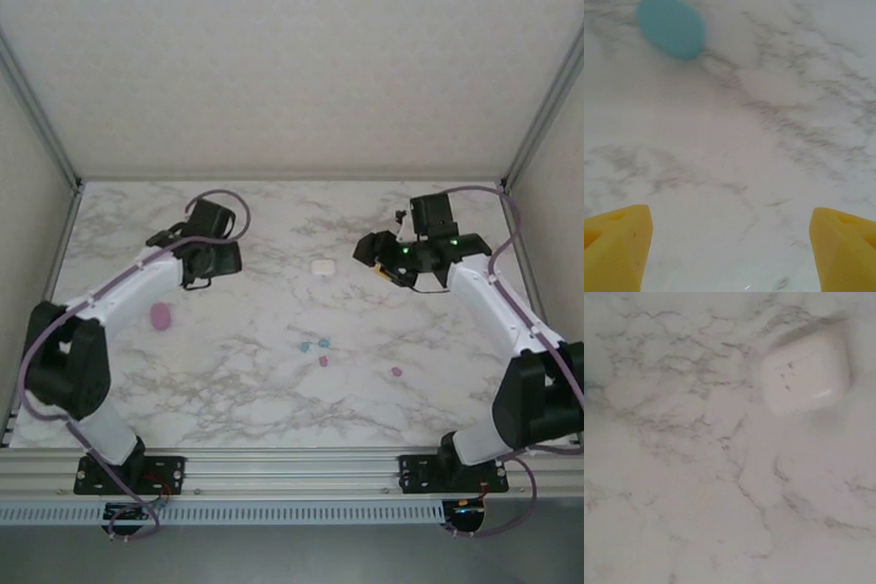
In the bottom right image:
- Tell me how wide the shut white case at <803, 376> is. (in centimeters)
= 6
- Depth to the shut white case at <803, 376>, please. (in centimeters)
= 25
